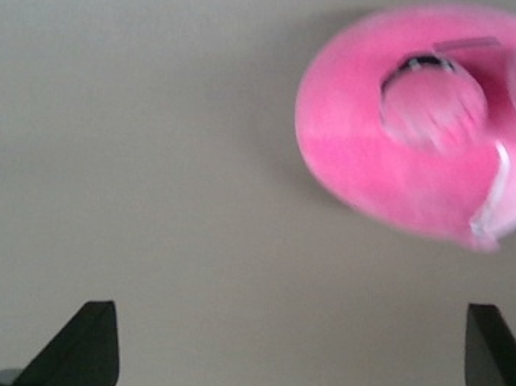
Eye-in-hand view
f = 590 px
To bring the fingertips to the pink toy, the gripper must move 0.065 m to the right, 0.051 m up and 0.107 m forward.
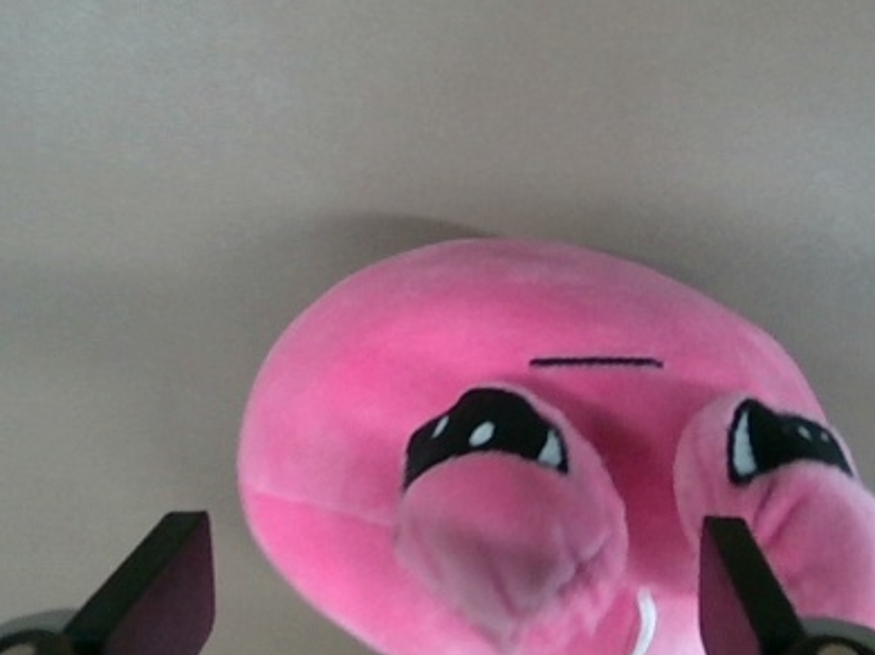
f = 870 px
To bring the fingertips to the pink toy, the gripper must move 0.008 m to the right, 0.017 m up and 0.034 m forward.
